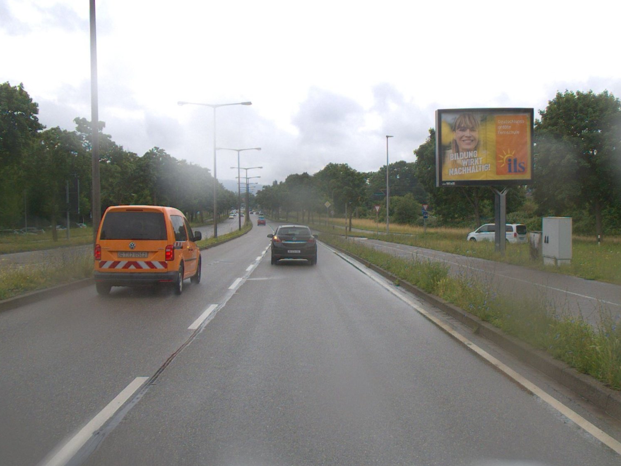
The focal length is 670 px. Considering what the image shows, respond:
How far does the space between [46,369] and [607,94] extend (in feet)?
173

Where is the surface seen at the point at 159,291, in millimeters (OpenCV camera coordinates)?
(-2839, 1045, 12591)

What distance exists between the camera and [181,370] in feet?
22.8

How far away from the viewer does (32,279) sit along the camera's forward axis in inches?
528

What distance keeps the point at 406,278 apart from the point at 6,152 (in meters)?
35.3

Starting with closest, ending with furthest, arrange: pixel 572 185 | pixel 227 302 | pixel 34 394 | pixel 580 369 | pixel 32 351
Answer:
pixel 34 394 < pixel 580 369 < pixel 32 351 < pixel 227 302 < pixel 572 185

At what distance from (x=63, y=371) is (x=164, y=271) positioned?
602cm

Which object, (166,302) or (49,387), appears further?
(166,302)

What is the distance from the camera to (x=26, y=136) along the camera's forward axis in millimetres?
41272

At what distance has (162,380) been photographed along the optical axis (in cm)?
642

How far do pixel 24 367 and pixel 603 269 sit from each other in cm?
1351

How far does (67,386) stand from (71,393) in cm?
27

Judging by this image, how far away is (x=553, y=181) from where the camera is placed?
52645 mm

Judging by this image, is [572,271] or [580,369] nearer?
[580,369]

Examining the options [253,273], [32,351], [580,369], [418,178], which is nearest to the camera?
[580,369]

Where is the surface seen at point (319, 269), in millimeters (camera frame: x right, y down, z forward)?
(305, 1102, 21352)

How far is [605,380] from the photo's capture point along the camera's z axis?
601 cm

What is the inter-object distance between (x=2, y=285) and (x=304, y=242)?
42.6 ft

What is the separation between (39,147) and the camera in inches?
1985

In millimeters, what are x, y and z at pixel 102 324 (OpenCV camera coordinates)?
(-2979, 1257, 9656)

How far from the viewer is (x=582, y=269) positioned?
16.4 metres

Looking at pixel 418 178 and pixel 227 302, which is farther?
pixel 418 178

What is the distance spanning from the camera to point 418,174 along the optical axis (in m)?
66.6
